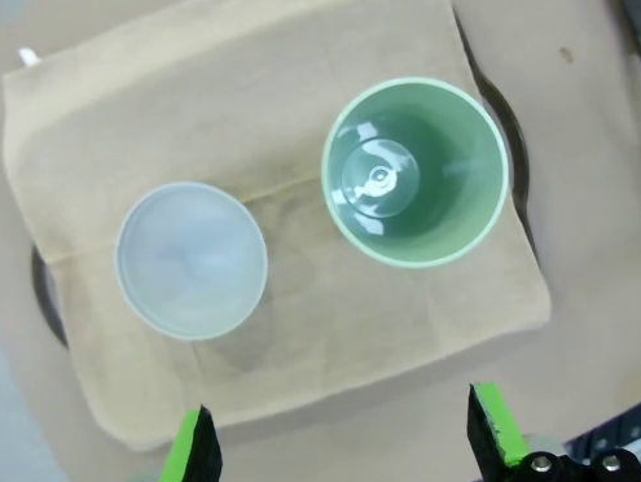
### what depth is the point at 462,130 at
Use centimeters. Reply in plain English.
I'd estimate 24.0 centimetres.

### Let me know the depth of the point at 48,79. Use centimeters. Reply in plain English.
I'd estimate 34.6 centimetres.

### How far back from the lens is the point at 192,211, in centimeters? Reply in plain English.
Roughly 35.2 centimetres.

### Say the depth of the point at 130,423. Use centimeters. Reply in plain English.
Roughly 38.0 centimetres from the viewpoint.

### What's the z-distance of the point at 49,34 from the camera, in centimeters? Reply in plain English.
Roughly 34.3 centimetres.

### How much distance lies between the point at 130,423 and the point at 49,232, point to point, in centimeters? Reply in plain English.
Around 18.4 centimetres, point to point.

